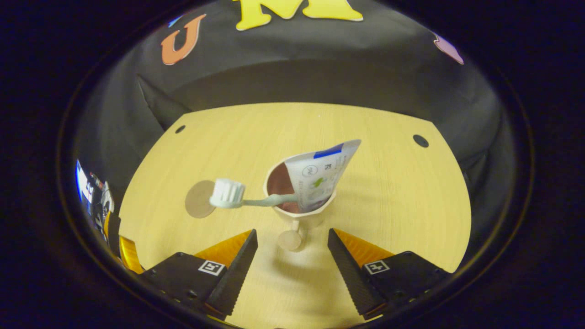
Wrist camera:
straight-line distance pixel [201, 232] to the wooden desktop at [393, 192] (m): 0.378
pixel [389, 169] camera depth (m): 0.261
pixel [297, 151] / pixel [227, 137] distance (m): 0.216
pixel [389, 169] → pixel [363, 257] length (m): 0.243
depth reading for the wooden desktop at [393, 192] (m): 0.230
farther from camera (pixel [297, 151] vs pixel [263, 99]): pixel [263, 99]
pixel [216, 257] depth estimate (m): 0.081
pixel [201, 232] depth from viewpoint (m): 0.216
